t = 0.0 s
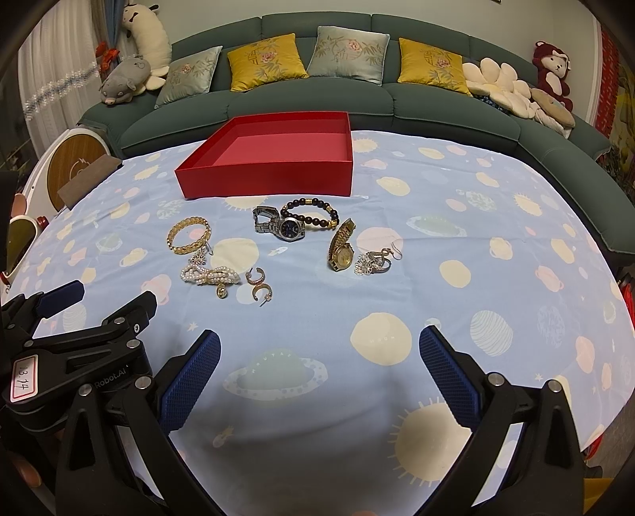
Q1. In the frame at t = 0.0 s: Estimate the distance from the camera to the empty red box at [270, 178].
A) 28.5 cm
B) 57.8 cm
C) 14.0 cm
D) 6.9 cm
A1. A

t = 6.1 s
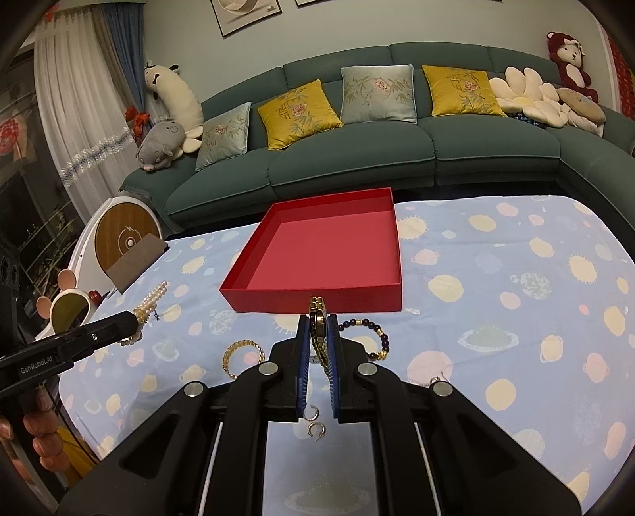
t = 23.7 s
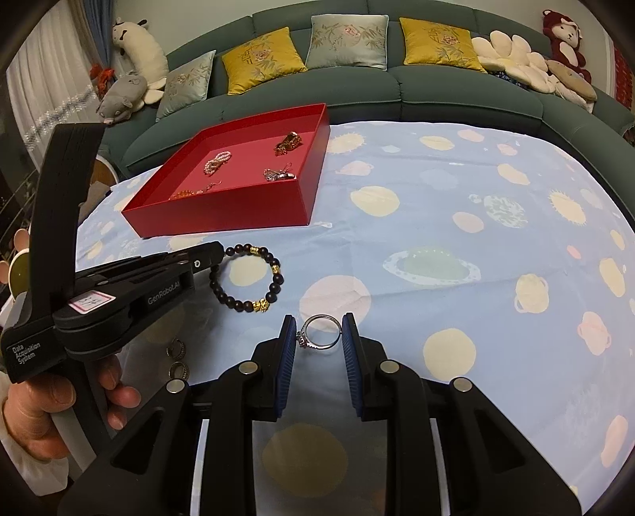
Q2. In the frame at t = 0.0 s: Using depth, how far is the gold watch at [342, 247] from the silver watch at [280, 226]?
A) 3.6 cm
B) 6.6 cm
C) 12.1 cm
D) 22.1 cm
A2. B

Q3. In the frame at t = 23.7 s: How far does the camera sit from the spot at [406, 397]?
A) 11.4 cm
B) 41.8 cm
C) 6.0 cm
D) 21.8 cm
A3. C

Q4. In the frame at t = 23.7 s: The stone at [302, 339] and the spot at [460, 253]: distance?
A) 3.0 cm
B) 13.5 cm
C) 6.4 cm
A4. B

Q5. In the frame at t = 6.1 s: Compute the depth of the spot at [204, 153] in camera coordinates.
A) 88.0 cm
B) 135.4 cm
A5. B

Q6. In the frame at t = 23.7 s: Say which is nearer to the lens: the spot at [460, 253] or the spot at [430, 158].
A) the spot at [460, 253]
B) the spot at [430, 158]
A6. A

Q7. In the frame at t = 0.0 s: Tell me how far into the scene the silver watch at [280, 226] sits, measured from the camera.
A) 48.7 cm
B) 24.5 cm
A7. B

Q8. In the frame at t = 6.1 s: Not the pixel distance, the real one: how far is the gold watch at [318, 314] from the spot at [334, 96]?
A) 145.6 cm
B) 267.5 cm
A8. A

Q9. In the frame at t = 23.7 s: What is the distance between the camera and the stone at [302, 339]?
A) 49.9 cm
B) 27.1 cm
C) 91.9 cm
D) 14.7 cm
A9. D

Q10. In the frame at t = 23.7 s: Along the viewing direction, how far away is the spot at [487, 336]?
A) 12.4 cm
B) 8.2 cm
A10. A

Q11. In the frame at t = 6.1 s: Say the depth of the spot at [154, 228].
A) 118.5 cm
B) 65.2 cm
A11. A

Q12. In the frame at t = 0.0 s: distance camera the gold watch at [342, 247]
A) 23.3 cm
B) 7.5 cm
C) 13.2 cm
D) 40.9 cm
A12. A

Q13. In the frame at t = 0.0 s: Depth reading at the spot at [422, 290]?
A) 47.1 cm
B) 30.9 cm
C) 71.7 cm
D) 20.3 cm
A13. D

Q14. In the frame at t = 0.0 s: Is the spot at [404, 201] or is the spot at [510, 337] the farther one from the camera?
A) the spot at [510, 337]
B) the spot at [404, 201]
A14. B

